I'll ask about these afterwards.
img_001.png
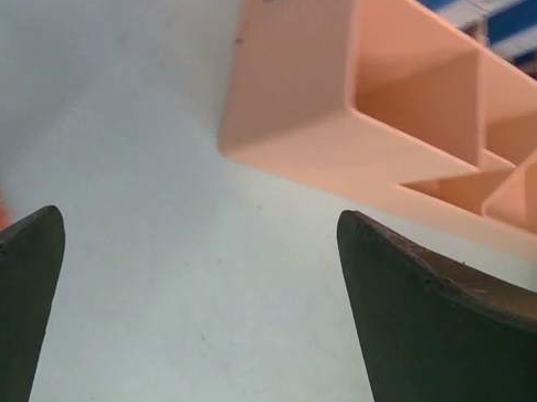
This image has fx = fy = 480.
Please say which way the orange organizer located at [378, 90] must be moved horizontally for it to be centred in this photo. left
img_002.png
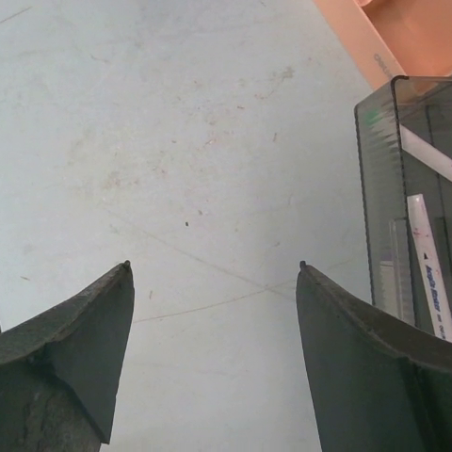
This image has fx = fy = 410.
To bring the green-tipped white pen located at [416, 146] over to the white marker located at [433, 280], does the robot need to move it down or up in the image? down
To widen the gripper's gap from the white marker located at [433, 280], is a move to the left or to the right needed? left
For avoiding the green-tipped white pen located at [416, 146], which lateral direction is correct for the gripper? left
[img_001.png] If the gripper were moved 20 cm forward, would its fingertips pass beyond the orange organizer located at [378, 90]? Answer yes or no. Yes
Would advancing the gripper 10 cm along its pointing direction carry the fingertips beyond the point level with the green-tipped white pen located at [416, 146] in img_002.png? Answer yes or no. No
